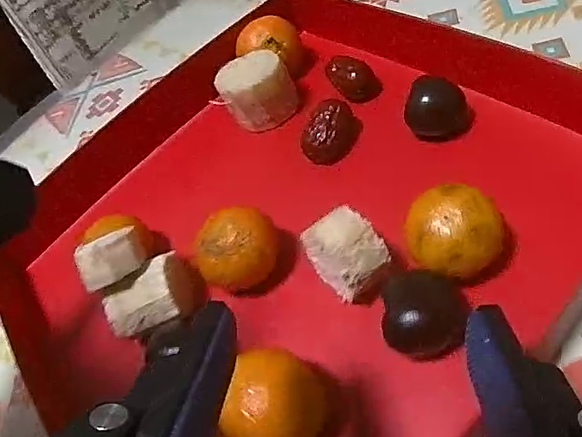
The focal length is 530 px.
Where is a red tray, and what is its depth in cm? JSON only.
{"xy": [570, 151], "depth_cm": 20.7}
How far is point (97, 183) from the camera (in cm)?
26.6
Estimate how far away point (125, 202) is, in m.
0.26
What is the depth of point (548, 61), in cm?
19.8
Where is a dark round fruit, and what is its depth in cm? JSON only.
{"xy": [425, 311], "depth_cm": 15.7}
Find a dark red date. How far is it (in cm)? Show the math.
Pixel: (329, 135)
Edges: (315, 162), (345, 103)
Size in pixels = √((345 - 315)² + (162 - 103)²) = 66 px
True size ≈ 3.0 cm
Distance from the camera = focal length × true size / size in pixels = 530 × 3.0 / 66 = 24.1 cm
